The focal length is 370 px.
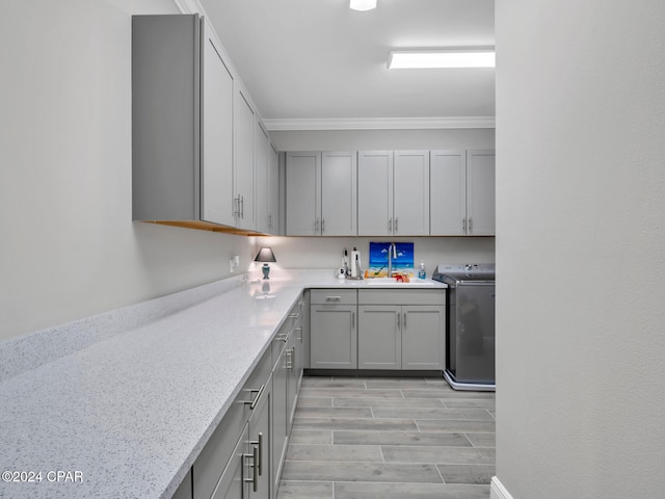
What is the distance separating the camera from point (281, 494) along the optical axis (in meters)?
1.82

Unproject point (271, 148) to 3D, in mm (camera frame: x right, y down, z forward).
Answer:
(-576, -960, 3473)

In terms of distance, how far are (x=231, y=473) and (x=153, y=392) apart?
0.30m

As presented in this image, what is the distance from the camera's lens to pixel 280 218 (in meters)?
3.87

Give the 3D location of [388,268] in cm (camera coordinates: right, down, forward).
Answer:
(63, 22, 412)

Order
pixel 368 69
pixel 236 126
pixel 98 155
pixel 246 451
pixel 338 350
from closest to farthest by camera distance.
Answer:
pixel 246 451 < pixel 98 155 < pixel 236 126 < pixel 368 69 < pixel 338 350

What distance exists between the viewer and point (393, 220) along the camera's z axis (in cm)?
382

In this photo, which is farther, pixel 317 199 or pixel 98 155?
pixel 317 199

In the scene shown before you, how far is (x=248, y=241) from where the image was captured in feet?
12.8

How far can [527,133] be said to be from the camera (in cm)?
139

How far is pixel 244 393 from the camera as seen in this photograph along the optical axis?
1088mm

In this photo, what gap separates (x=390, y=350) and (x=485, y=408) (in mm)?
959

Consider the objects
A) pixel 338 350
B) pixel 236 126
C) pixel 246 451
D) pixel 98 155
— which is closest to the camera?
pixel 246 451

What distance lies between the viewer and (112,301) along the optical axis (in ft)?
4.98

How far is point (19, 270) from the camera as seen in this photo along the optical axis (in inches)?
42.2

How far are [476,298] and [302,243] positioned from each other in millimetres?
1929

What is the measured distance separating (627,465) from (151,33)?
2290mm

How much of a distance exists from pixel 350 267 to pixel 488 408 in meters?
1.90

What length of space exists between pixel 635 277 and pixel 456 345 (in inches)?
102

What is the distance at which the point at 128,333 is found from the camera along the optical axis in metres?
1.52

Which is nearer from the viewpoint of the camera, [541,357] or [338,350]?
[541,357]

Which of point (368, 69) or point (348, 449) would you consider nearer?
point (348, 449)

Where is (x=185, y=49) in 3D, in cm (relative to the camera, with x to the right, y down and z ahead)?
(-66, -90, 166)
